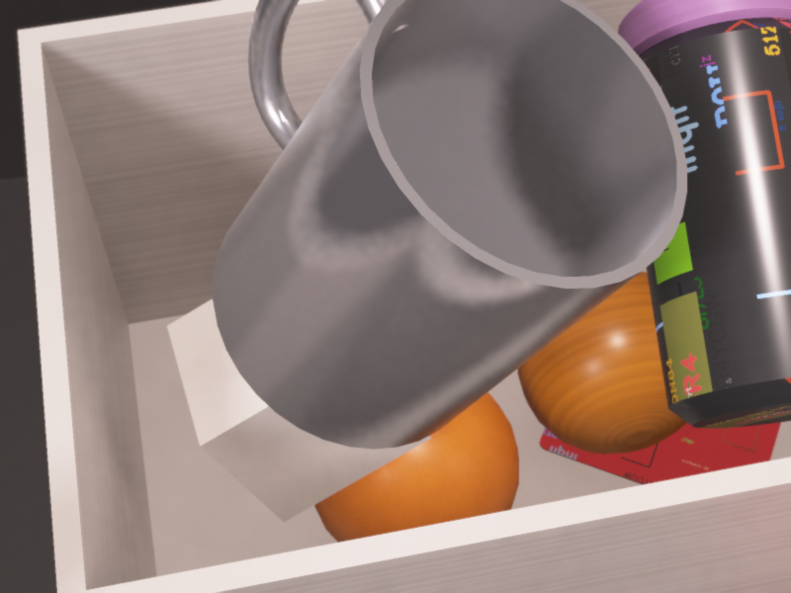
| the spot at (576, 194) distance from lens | 391 mm |
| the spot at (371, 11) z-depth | 354 mm |
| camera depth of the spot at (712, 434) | 550 mm |
